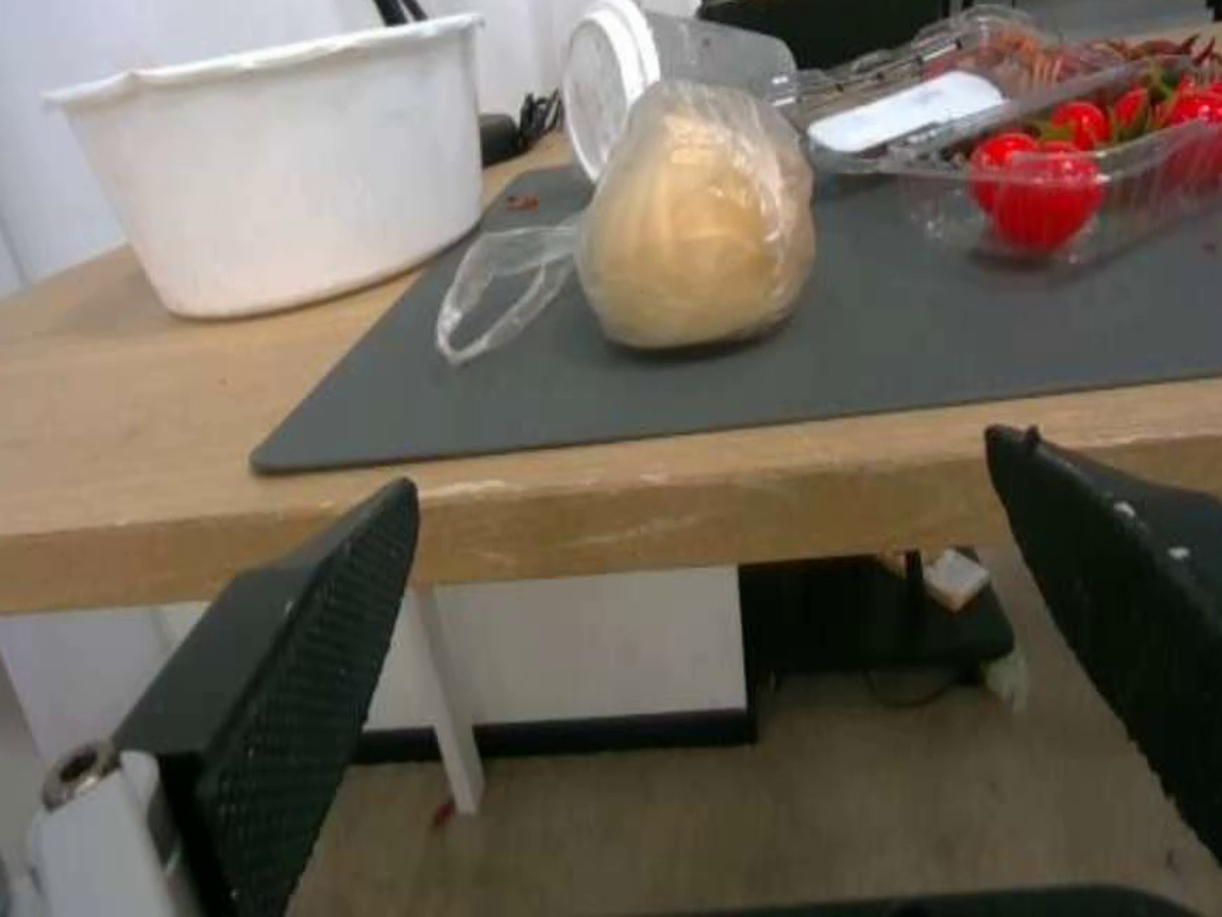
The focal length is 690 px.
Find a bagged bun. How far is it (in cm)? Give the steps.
Location: (694, 252)
Opposite edges: (586, 214), (811, 214)
Apparent size = 811 − 586 = 225 px
Real size ≈ 7.6 cm
Depth = focal length × real size / apparent size = 690 × 7.6 / 225 = 23.3 cm
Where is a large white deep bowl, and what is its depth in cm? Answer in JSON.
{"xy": [282, 175], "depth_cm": 32.1}
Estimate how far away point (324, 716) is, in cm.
8.8
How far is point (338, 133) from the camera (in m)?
0.325
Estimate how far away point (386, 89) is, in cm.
33.2
